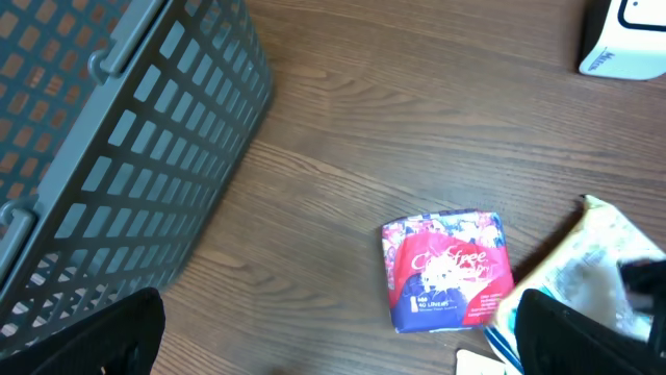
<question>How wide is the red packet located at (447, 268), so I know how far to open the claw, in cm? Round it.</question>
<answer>13</answer>
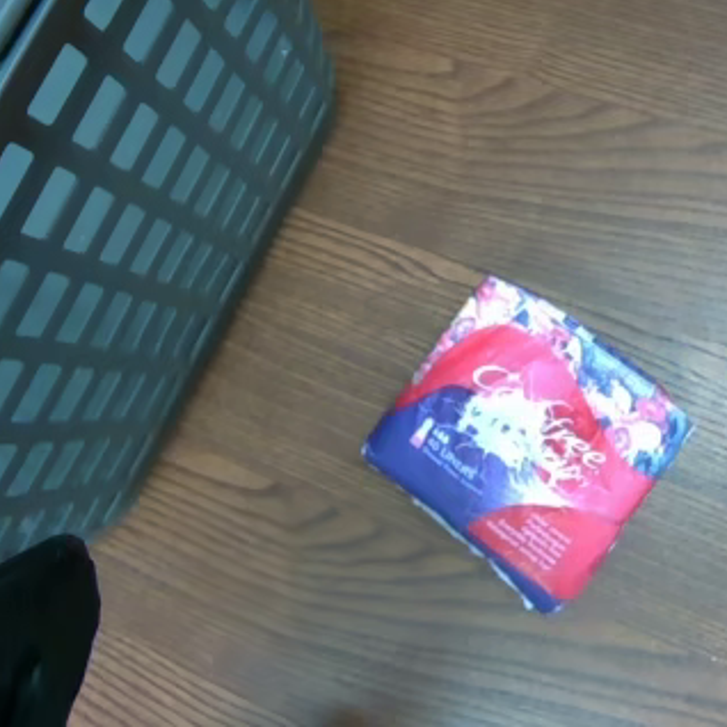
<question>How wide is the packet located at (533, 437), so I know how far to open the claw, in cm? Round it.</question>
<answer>13</answer>
